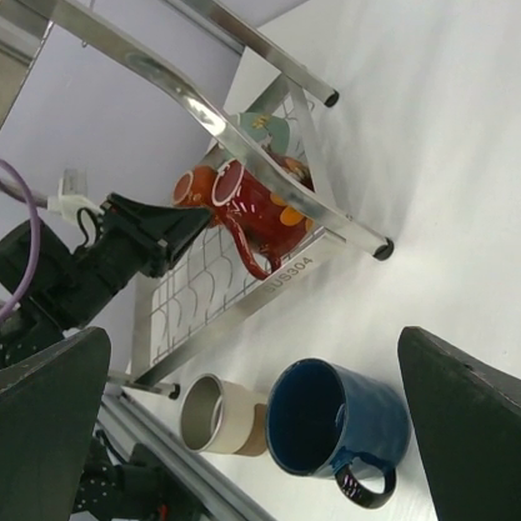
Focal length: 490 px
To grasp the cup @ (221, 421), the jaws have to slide left.
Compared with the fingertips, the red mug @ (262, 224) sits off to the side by 3 millimeters right.
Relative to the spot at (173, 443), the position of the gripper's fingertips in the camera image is higher.
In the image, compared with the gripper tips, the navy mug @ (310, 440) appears lower.
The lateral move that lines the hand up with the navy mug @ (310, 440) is 44 millimeters right.
